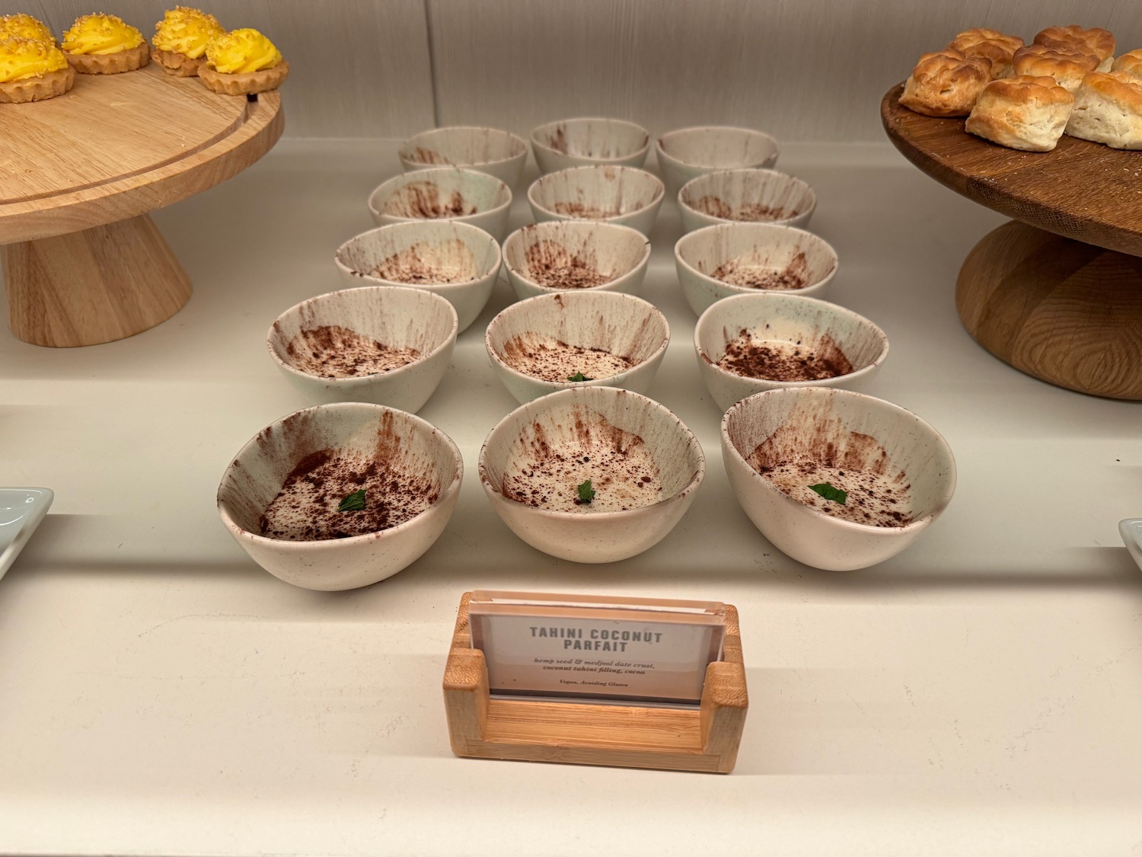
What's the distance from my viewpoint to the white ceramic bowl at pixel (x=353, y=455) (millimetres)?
roughly 495 mm

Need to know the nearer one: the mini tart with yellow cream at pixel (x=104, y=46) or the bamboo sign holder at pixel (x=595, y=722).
the bamboo sign holder

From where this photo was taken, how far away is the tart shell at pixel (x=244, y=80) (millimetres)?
roughly 577 mm

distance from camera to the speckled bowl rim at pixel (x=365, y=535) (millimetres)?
roughly 411 mm

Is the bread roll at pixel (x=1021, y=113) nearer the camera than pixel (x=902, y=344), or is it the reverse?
the bread roll at pixel (x=1021, y=113)

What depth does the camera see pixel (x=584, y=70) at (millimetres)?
roughly 785 mm

